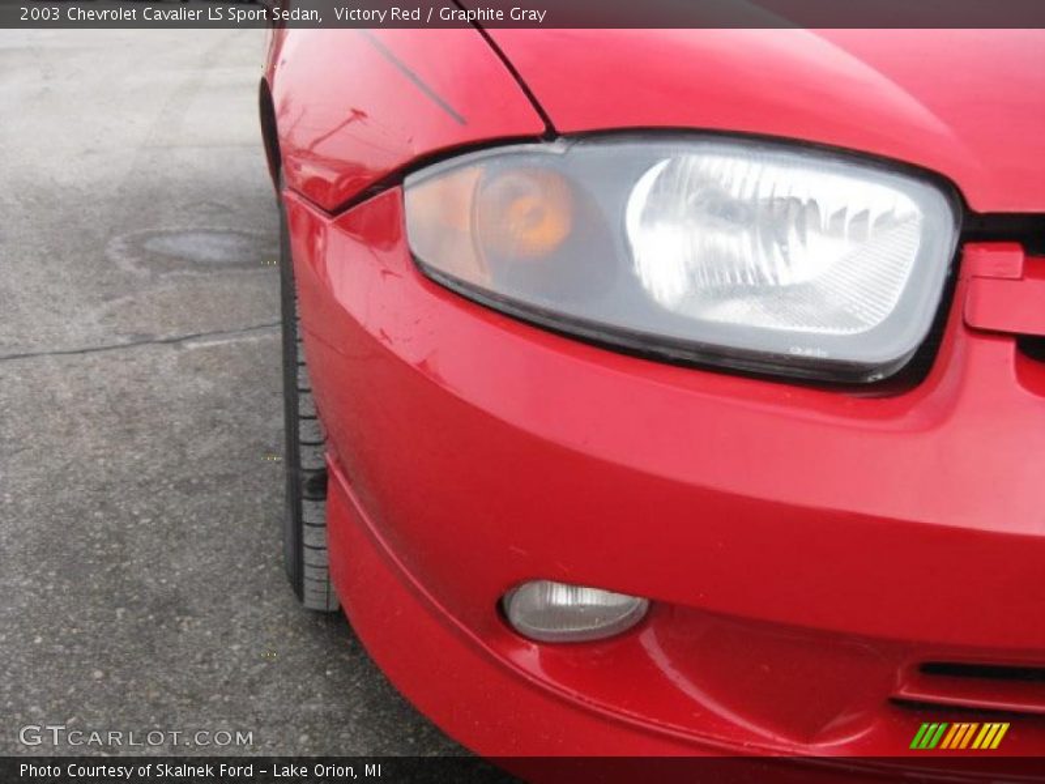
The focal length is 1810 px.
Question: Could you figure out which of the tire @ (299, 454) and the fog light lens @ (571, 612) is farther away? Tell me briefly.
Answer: Looks like the tire.

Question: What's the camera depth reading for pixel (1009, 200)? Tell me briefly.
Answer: The camera is 4.5ft from pixel (1009, 200).

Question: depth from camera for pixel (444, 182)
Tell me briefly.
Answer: The camera is 4.8ft from pixel (444, 182).

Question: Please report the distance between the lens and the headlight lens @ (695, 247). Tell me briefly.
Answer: The depth is 4.6ft.

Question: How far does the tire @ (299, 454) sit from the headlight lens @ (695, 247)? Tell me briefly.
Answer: Best guess: 2.0ft.

